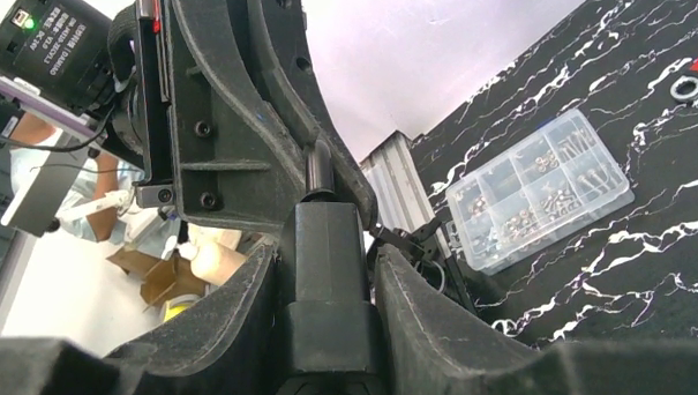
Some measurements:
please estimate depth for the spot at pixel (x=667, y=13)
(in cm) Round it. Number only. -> 64
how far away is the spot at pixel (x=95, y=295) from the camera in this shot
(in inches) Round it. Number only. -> 100
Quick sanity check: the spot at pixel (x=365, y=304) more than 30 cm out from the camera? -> Nope
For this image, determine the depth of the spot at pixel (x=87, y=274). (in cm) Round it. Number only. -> 258
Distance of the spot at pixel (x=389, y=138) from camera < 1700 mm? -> Yep
